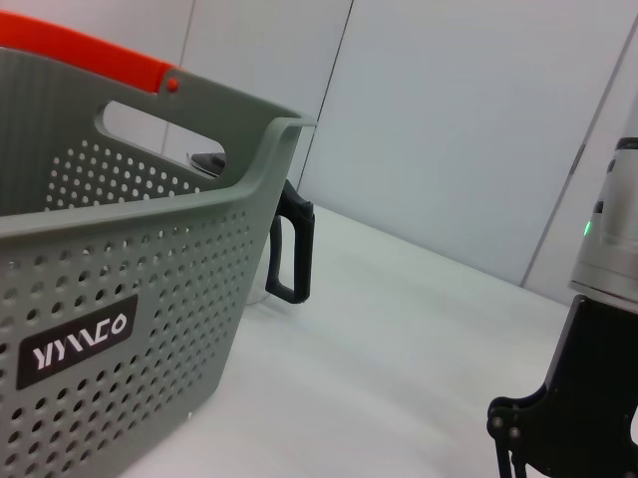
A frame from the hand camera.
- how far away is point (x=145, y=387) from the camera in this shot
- It's about 0.295 m away.
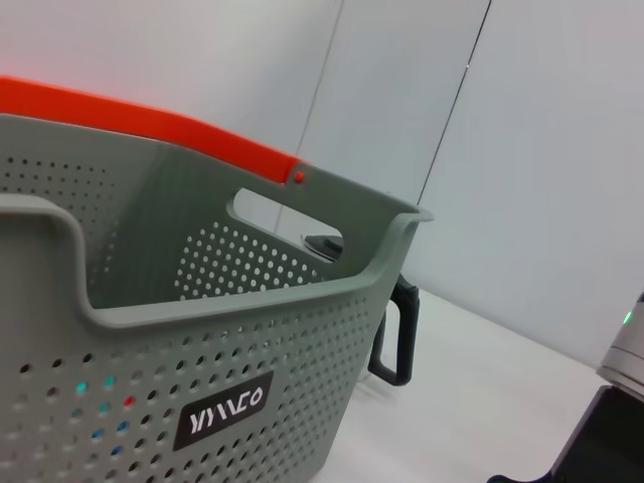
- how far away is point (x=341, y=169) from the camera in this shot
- It's about 0.762 m away.
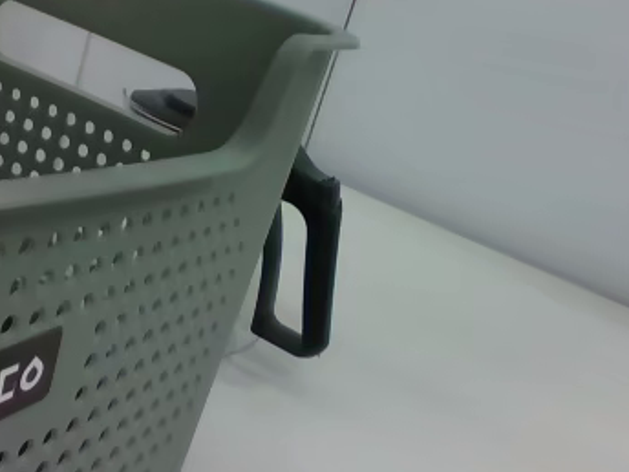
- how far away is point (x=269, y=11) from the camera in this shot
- It's about 0.407 m away.
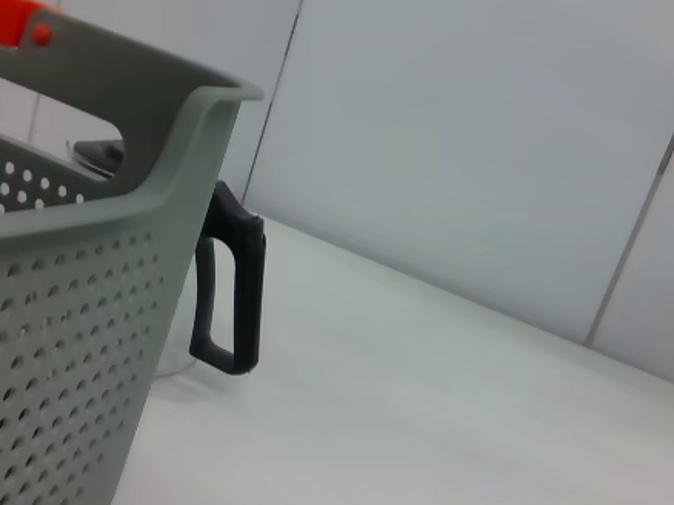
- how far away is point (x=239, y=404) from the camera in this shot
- It's about 0.554 m away.
